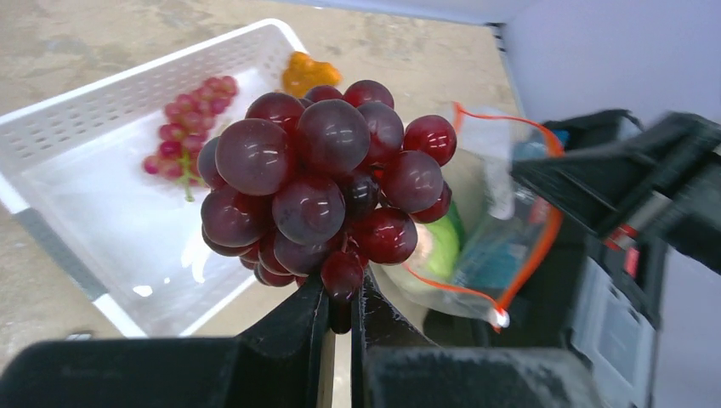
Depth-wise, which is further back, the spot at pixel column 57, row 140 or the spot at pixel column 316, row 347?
The spot at pixel column 57, row 140 is further away.
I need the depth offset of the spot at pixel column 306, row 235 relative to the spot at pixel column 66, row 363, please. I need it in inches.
The gap is 2.8 inches.
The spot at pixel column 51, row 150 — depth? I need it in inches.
I'd estimate 12.9 inches.
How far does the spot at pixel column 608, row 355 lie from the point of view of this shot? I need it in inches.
Approximately 14.6 inches.
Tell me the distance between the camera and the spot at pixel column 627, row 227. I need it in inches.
Approximately 10.1 inches.
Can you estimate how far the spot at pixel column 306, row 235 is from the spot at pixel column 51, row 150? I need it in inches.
Estimated: 13.9 inches.
